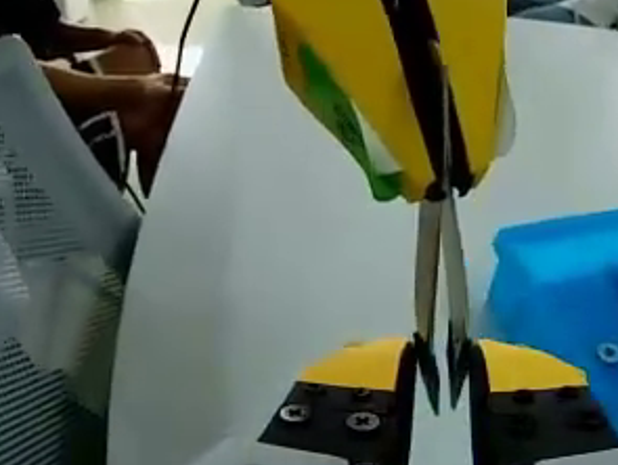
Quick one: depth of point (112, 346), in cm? 25.7 cm
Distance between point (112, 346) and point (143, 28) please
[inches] 116.6 in
